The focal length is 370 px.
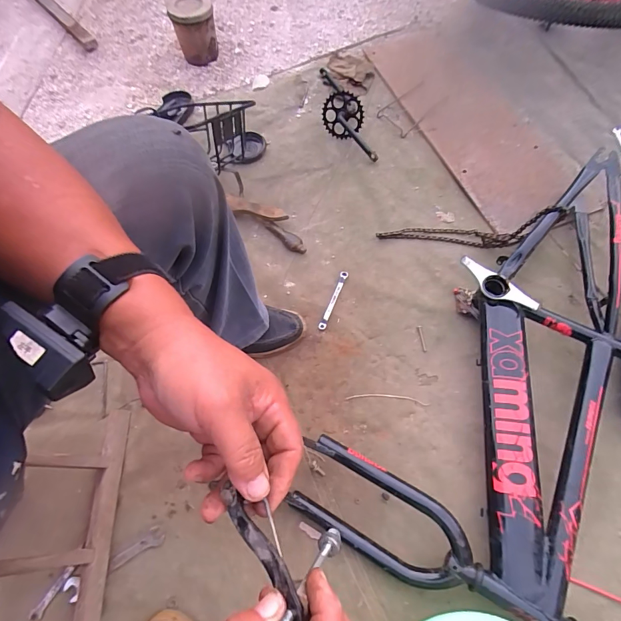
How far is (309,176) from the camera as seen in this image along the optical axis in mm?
908

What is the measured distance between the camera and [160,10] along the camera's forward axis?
49.88 inches

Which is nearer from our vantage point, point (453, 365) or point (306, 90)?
point (453, 365)

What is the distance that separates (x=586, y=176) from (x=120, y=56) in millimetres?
1342

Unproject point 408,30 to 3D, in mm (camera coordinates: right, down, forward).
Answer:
(278, -792, 1057)

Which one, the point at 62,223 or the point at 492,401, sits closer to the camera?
the point at 62,223

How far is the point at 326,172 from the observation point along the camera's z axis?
0.912 meters

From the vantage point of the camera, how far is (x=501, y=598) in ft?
1.715

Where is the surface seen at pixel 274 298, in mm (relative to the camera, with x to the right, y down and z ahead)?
(-77, -25, 790)

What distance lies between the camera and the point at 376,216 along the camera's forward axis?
86.5 centimetres

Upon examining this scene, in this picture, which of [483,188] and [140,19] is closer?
[483,188]

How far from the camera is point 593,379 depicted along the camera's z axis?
0.610 metres

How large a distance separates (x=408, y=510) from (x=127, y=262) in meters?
0.597

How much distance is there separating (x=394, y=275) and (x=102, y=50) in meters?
1.229

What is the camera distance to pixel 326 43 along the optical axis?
1.109 metres

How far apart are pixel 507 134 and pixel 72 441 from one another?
3.690 feet

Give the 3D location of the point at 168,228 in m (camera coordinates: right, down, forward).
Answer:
(-0.129, -0.074, 0.339)

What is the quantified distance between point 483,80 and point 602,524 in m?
0.980

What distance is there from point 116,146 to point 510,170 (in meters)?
0.837

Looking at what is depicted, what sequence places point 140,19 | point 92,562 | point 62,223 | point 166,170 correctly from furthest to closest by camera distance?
point 140,19 → point 92,562 → point 166,170 → point 62,223

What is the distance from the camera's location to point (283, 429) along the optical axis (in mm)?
250

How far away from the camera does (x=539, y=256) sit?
0.792 metres

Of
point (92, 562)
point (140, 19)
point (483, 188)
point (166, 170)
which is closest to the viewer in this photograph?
point (166, 170)
